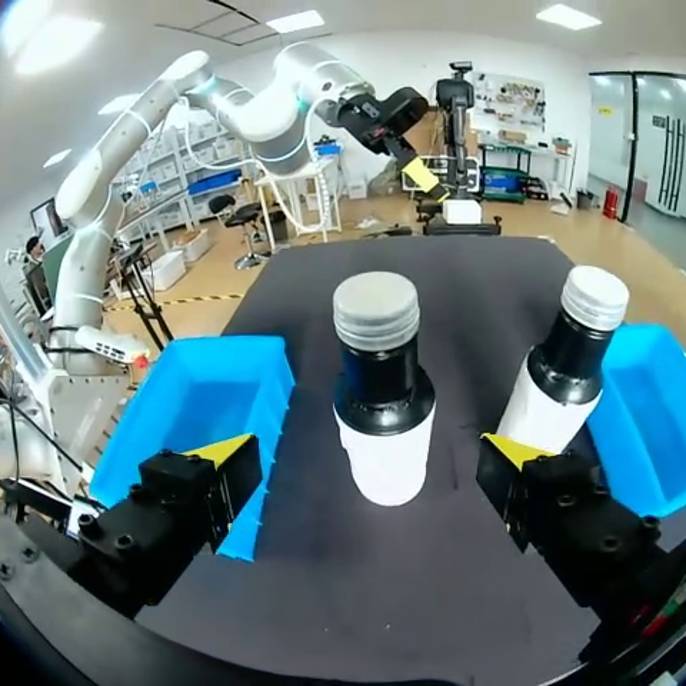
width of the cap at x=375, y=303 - 1.5 in.
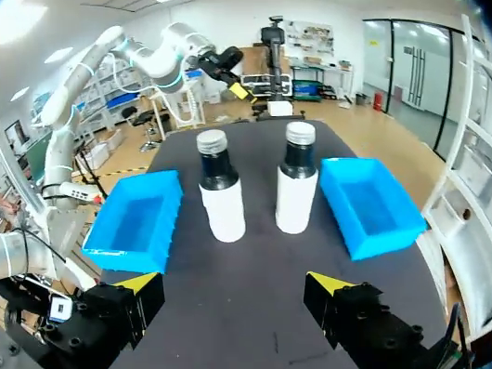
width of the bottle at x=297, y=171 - 2.4 in.
